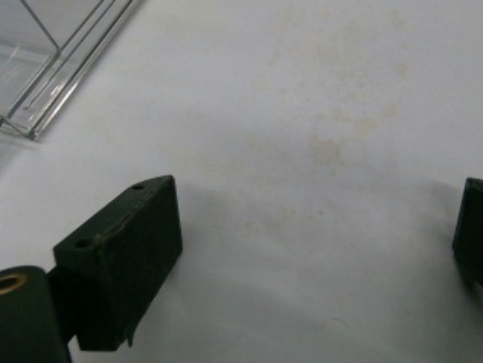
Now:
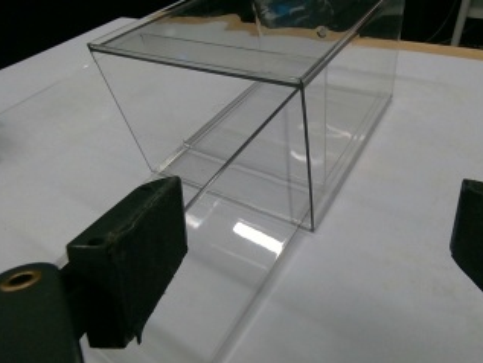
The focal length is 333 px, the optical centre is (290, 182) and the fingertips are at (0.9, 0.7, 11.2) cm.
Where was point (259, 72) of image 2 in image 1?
out of view
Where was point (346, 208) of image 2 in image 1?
[114, 87]
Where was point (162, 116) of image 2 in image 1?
out of view
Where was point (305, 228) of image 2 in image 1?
[16, 130]
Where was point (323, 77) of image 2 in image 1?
out of view
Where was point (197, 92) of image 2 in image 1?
out of view
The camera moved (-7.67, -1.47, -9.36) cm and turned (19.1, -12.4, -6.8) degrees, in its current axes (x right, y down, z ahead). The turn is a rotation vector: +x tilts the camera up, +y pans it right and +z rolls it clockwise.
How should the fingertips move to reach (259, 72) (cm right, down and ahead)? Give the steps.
Match in image 1: out of view, so can't triangulate
Depth by eye ~ 16.3 cm
Right of the camera = (x - centre x) * depth / focal length = (259 - 290) * 16.3 / 333 = -1.5 cm
Down from the camera = (y - centre y) * depth / focal length = (72 - 182) * 16.3 / 333 = -5.4 cm
From the fingertips = (right, down, depth) - fingertips = (-1.5, -5.4, 16.3) - (0.9, 0.7, 11.2) = (-2.4, -6.1, 5.1) cm
Would the fingertips close on that exact spot? no
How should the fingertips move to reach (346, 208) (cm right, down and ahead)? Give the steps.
Match in image 1: (114, 87)
Lens distortion: small
Corrected for the turn = (114, 87) rotated by (-19.1, 12.4, 6.8) degrees = (208, 190)
Parallax in x = 208 - 346 = -138 px
Pixels from centre = 208 - 290 = -82 px
Depth = (focal length * move right - pixels from centre * move ahead) / parallax = (333 * (-7.67) - (-82) * (-9.36)) / (-138) = (-2554.11 - 767.52) / (-138) = -3321.63 / (-138) = 24.1 cm
Right of the camera = (x - centre x) * depth / focal length = (346 - 290) * 24.1 / 333 = 4.1 cm
Down from the camera = (y - centre y) * depth / focal length = (208 - 182) * 24.1 / 333 = 1.9 cm
From the fingertips = (right, down, depth) - fingertips = (4.1, 1.9, 24.1) - (0.9, 0.7, 11.2) = (3.2, 1.2, 12.9) cm
Would the fingertips close on that exact spot? no
